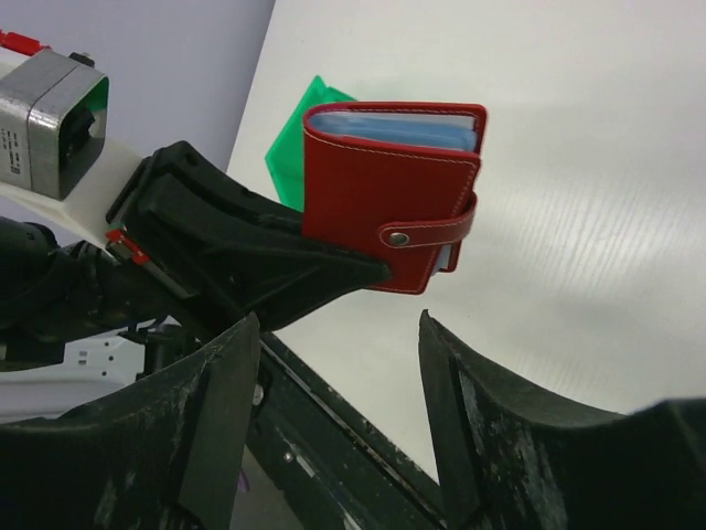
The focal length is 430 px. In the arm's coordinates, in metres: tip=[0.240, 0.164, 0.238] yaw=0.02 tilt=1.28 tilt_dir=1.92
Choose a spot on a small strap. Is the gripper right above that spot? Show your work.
Small strap: at (417, 234)
Spot straight below the gripper: (587, 350)
Gap right in the image ~ -0.011 m
Gap up in the image ~ 0.050 m
Image right, in the arm's axes = (cos(yaw), sin(yaw)) = (cos(0.02), sin(0.02)) = (1.000, 0.020)
Image up, in the arm's axes = (-sin(yaw), cos(yaw)) = (-0.020, 1.000)
Move = gap right * image right + gap up * image up = -0.011 * (1.000, 0.020) + 0.050 * (-0.020, 1.000) = (-0.012, 0.050) m
Target = tip + move = (0.240, 0.164) + (-0.012, 0.050) = (0.228, 0.214) m
Length of the move = sqrt((-0.012)**2 + 0.050**2) = 0.051 m
Lined up (within 0.02 m)? 0.051 >= 0.02, so no
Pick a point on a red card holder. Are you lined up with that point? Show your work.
Red card holder: at (395, 203)
Spot straight below the gripper: (587, 350)
Gap right in the image ~ -0.009 m
Gap up in the image ~ 0.060 m
Image right, in the arm's axes = (cos(yaw), sin(yaw)) = (cos(0.02), sin(0.02)) = (1.000, 0.020)
Image up, in the arm's axes = (-sin(yaw), cos(yaw)) = (-0.020, 1.000)
Move = gap right * image right + gap up * image up = -0.009 * (1.000, 0.020) + 0.060 * (-0.020, 1.000) = (-0.010, 0.060) m
Target = tip + move = (0.240, 0.164) + (-0.010, 0.060) = (0.230, 0.224) m
Length of the move = sqrt((-0.010)**2 + 0.060**2) = 0.061 m
Lined up (within 0.02 m)? 0.061 >= 0.02, so no
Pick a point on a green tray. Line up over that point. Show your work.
Green tray: at (285, 155)
Spot straight below the gripper: (587, 350)
Gap right in the image ~ -0.272 m
Gap up in the image ~ 0.238 m
Image right, in the arm's axes = (cos(yaw), sin(yaw)) = (cos(0.02), sin(0.02)) = (1.000, 0.020)
Image up, in the arm's axes = (-sin(yaw), cos(yaw)) = (-0.020, 1.000)
Move = gap right * image right + gap up * image up = -0.272 * (1.000, 0.020) + 0.238 * (-0.020, 1.000) = (-0.277, 0.233) m
Target = tip + move = (0.240, 0.164) + (-0.277, 0.233) = (-0.037, 0.397) m
Length of the move = sqrt((-0.277)**2 + 0.233**2) = 0.362 m
Lined up before moving (within 0.02 m)? 0.362 >= 0.02, so no
